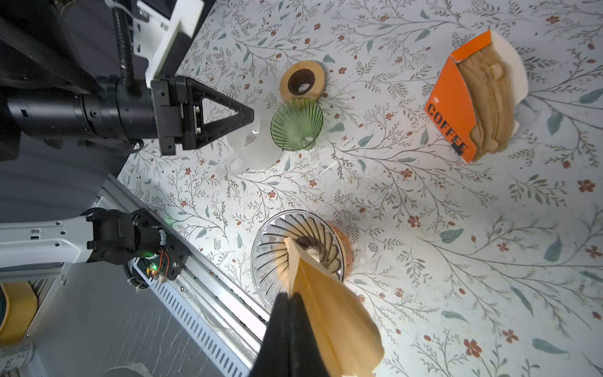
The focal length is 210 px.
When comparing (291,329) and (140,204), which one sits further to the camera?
(140,204)

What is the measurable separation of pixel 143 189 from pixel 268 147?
40.6 cm

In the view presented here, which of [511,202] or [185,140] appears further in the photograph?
[511,202]

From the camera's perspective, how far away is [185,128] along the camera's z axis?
215 millimetres

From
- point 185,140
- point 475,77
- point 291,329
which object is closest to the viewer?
point 291,329

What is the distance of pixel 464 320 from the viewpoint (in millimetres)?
307

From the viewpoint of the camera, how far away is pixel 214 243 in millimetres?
452

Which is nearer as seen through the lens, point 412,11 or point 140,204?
point 412,11

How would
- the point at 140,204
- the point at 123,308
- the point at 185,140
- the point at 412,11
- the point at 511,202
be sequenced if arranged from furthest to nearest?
1. the point at 140,204
2. the point at 123,308
3. the point at 412,11
4. the point at 511,202
5. the point at 185,140

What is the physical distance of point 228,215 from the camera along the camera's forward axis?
458 millimetres

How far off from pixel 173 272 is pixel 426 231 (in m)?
0.502

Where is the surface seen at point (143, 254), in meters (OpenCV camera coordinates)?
(-0.343, 0.135, 0.447)

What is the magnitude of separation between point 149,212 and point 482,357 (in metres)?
0.686

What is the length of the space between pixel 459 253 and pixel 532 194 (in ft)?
0.403

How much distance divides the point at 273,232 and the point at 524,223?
0.343 meters

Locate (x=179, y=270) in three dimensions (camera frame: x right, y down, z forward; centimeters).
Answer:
(-27.0, 17.0, 46.1)

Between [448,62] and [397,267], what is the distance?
27.8 centimetres

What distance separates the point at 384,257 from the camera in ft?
1.157

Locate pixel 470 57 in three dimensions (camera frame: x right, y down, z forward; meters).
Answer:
(0.212, -0.155, 0.275)

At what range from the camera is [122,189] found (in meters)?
0.585

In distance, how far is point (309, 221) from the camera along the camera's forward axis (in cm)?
24.9

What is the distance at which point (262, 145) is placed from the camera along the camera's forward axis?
0.391 m

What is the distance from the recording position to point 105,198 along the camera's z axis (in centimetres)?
59.8
